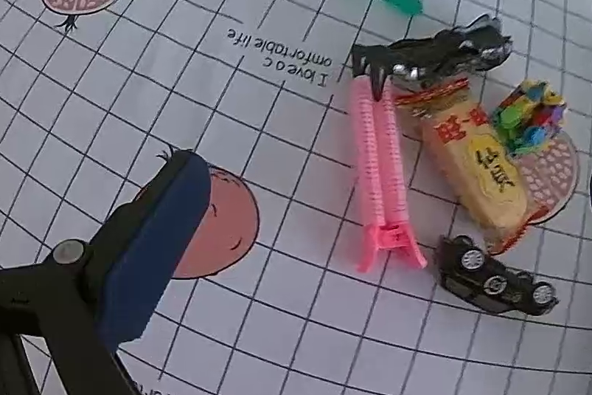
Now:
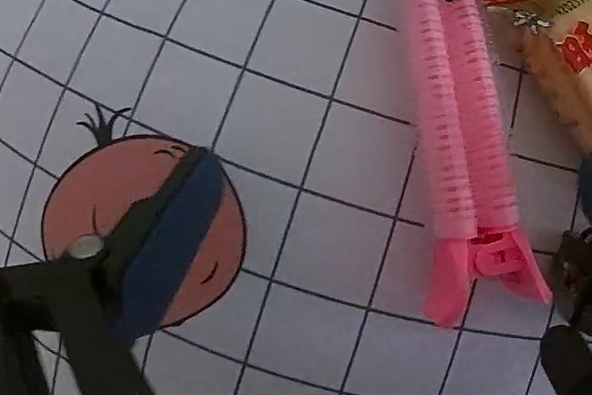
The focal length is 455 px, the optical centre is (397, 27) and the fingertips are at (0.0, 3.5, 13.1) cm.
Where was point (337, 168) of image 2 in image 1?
[312, 189]
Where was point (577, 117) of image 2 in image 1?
[446, 169]
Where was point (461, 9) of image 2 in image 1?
[383, 106]
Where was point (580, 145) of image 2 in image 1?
[450, 185]
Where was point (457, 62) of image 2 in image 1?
[379, 134]
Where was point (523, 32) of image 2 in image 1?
[419, 119]
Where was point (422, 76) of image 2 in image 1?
[360, 141]
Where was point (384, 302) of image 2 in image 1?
[334, 265]
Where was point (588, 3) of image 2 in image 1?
[461, 104]
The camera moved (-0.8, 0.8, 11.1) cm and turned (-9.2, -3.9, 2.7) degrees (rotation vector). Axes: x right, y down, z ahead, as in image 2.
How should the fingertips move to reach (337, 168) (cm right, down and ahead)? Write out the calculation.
In image 1: (312, 189)
Lens distortion: too large to triangulate
Depth by eye ~ 12.8 cm
Right of the camera ~ -1.8 cm
Down from the camera ~ 4.1 cm
Offset = (right, down, depth) - fingertips = (-1.8, 4.1, 12.8) - (0.0, 3.5, 13.1) = (-1.8, 0.6, -0.3) cm
Between the fingers? yes
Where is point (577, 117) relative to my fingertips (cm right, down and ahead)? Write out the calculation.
In image 1: (446, 169)
Lens distortion: too large to triangulate
Depth by eye ~ 12.4 cm
Right of the camera ~ 5.3 cm
Down from the camera ~ 2.6 cm
Offset = (right, down, depth) - fingertips = (5.3, 2.6, 12.4) - (0.0, 3.5, 13.1) = (5.3, -0.9, -0.7) cm
Between the fingers? no
